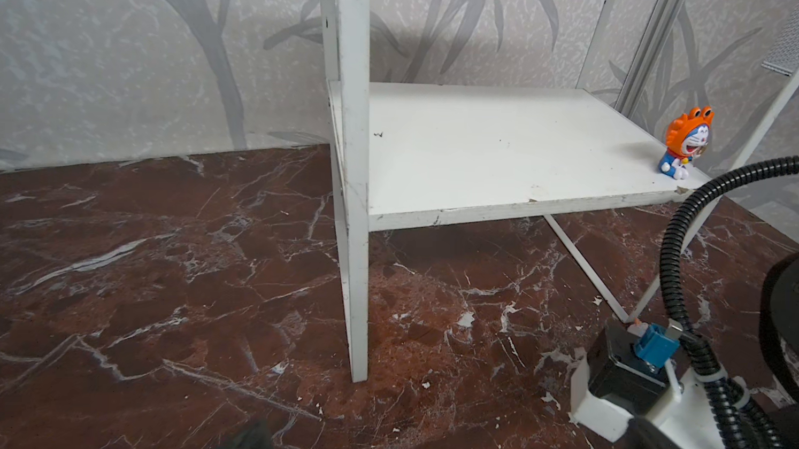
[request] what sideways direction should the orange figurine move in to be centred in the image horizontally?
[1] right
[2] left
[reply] 2
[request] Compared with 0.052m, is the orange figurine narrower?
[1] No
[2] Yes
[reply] 2
